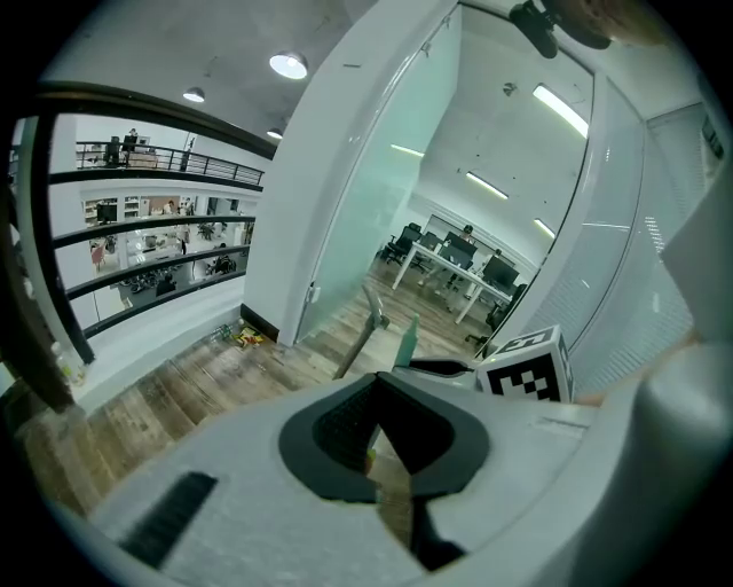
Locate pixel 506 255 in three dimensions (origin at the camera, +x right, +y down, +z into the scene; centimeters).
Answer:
(384.3, -101.6, 418.1)

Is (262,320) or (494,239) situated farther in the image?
(494,239)

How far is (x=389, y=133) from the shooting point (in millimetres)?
638

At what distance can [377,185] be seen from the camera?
848mm

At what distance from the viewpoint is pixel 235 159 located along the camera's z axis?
10.616 feet

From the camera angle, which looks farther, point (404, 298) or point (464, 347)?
point (404, 298)

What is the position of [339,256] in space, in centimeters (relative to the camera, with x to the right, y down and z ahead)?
(-18.2, -18.6, 91.7)

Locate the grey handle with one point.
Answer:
[361, 335]

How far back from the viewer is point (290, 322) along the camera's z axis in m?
0.850

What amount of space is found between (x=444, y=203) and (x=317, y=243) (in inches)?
185.27

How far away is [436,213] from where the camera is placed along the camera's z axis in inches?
172.95

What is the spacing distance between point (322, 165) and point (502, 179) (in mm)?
5060

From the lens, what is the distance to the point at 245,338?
2.603ft

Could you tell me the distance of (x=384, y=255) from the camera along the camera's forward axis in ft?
14.823

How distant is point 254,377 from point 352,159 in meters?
1.040

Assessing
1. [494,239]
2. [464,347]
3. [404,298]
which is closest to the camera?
[464,347]

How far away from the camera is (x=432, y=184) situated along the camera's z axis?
415.6 cm

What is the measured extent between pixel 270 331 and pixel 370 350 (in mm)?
688

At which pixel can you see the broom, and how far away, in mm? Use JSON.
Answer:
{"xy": [408, 342], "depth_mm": 210}
